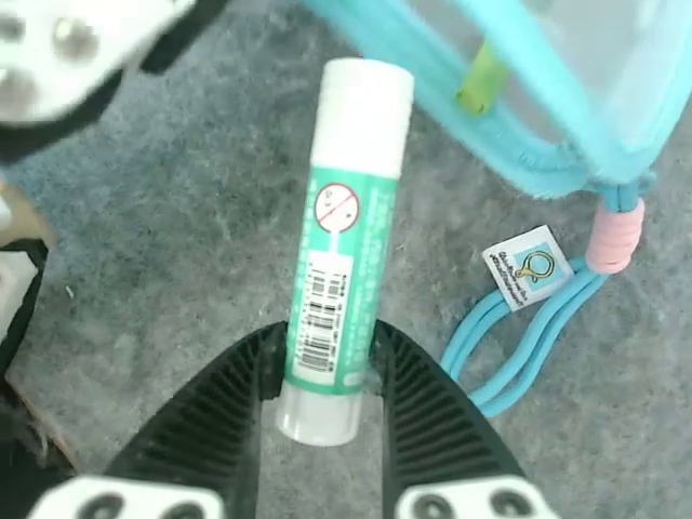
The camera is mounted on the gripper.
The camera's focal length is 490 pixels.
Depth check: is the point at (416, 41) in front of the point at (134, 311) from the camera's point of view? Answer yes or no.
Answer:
yes
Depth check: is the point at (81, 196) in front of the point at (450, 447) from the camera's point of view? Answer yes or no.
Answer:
no
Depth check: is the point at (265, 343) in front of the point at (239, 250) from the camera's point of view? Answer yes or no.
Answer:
yes
